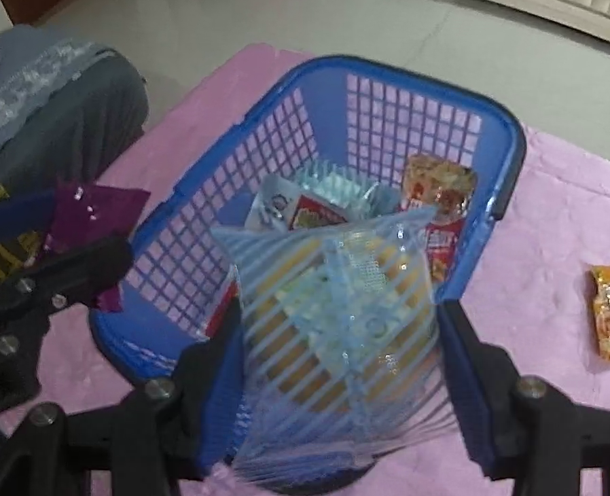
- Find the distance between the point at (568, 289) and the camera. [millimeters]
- Maybe 285 millimeters.
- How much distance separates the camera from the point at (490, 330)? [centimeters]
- 28.3 centimeters.
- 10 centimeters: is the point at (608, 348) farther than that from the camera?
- yes
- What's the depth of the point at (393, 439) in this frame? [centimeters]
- Estimated at 9.9 centimeters.
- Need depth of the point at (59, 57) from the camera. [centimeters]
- Somewhere near 64.4 centimeters.
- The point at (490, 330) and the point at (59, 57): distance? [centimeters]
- Approximately 83.2 centimeters.
